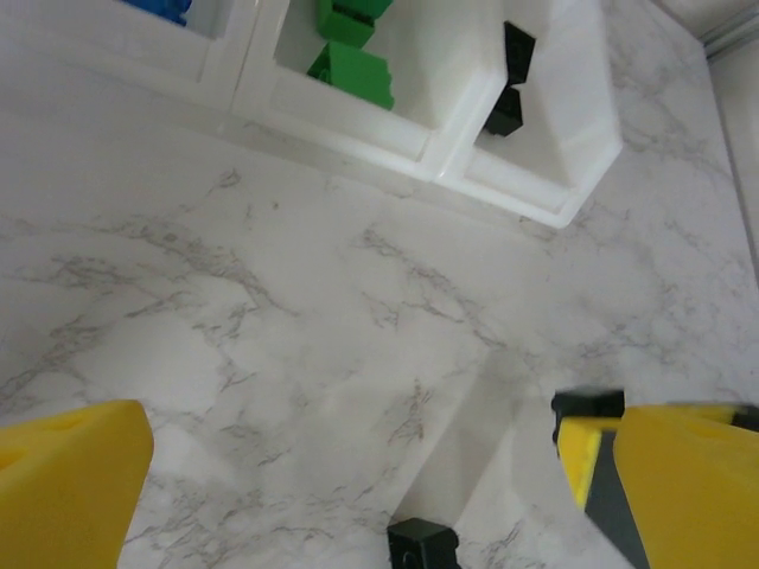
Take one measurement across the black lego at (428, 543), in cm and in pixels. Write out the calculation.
Physical size ~ 3.5 cm
Edge pixels: (388, 543), (458, 543)
Apparent size = 458 - 388 = 70 px
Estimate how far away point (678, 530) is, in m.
0.08
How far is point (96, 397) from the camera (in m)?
0.19
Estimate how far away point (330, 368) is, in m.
0.24
